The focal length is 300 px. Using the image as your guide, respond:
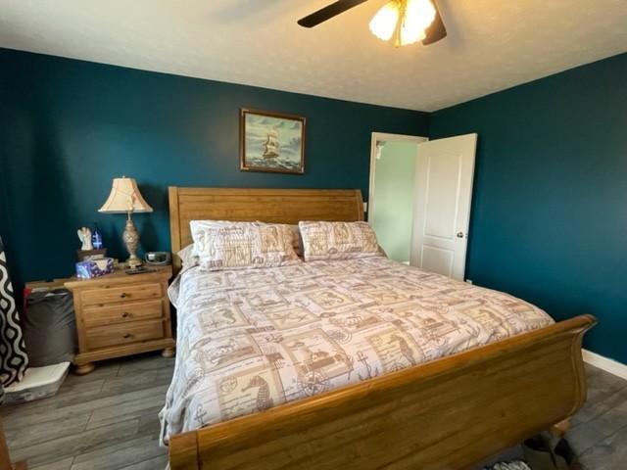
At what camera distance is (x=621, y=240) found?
7.42ft

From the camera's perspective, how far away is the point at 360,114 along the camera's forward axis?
346 cm

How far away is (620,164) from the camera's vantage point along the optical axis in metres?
2.25

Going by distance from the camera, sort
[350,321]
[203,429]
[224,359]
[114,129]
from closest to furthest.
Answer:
[203,429] < [224,359] < [350,321] < [114,129]

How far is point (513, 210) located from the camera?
117 inches

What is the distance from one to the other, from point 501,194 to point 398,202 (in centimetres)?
201

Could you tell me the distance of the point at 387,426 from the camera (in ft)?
3.46

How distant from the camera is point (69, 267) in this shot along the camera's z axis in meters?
2.53

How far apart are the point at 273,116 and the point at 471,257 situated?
2688mm

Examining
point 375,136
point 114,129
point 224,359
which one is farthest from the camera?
point 375,136

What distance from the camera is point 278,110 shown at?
10.1 ft

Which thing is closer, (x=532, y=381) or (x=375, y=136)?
(x=532, y=381)

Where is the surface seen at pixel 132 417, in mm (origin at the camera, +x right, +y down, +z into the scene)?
(-1075, 1087, 1777)

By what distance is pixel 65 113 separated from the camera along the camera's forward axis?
2396 mm

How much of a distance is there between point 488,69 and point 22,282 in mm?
4185

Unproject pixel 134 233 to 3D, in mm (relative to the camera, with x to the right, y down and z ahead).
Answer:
(-1471, -12, 2459)

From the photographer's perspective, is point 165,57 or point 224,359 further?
point 165,57

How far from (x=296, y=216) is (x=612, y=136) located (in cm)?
268

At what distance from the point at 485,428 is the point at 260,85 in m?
3.08

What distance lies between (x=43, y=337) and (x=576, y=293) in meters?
4.16

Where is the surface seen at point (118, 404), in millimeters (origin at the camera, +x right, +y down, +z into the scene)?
(-1228, 1068, 1877)

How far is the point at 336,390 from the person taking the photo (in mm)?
963

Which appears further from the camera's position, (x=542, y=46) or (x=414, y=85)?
(x=414, y=85)
